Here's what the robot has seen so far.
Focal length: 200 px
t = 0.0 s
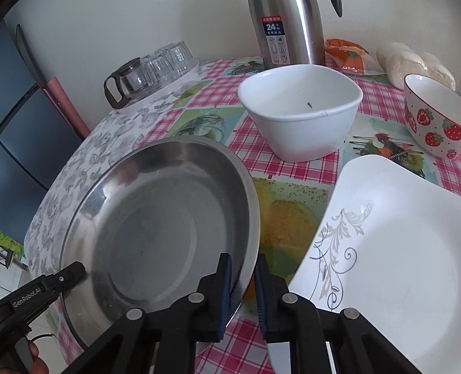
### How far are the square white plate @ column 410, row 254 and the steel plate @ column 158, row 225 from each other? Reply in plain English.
The distance is about 22.6 cm.

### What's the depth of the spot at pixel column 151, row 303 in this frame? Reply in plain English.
About 14.5 cm from the camera.

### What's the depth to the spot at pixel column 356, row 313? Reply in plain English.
Its depth is about 5.6 cm.

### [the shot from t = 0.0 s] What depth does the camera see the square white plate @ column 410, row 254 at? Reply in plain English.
Roughly 9.7 cm from the viewpoint.

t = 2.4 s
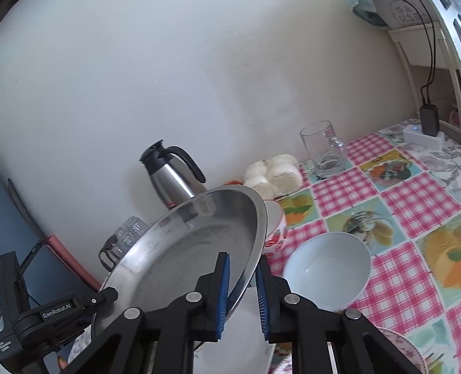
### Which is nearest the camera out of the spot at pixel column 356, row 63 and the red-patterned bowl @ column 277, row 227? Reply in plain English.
Going with the red-patterned bowl @ column 277, row 227.

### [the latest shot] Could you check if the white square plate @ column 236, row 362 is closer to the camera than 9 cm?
No

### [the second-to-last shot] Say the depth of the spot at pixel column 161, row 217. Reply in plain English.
Approximately 19.5 cm.

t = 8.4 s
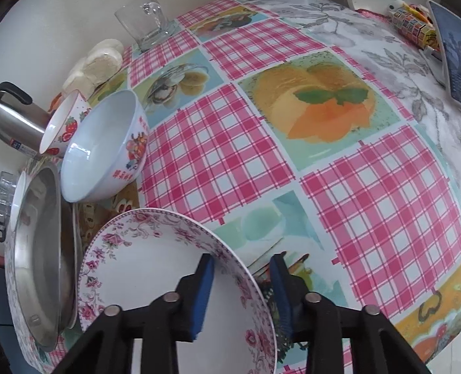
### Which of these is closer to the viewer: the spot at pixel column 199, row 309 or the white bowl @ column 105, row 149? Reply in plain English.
It looks like the spot at pixel column 199, row 309 is nearer.

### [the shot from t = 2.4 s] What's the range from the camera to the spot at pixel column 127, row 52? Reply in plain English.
I'd estimate 50.3 cm.

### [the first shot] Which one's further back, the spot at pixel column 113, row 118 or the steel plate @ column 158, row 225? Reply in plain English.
I'd go with the spot at pixel column 113, row 118.

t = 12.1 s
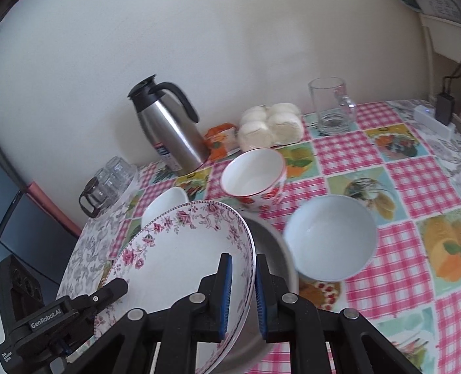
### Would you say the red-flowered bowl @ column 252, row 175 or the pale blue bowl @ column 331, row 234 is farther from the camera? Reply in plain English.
The red-flowered bowl is further away.

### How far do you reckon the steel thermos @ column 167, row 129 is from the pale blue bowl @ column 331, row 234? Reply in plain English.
Looks like 42.3 cm.

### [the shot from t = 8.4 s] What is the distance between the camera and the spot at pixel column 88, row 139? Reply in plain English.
It's roughly 18.1 cm from the lens.

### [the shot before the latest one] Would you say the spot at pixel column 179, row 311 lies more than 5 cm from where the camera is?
Yes

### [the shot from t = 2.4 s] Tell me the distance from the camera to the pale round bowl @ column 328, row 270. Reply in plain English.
Its depth is about 23.1 cm.

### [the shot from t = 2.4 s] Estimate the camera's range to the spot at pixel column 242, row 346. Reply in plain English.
Approximately 21.9 cm.

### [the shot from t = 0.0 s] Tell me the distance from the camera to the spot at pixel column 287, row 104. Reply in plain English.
Somewhere near 22.3 cm.

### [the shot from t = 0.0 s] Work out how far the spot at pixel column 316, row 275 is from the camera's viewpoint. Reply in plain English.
Approximately 10.3 cm.

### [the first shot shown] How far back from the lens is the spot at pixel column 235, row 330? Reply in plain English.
11.3 cm, roughly.

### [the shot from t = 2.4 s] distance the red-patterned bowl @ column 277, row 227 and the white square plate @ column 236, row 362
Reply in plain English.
About 21.8 cm.

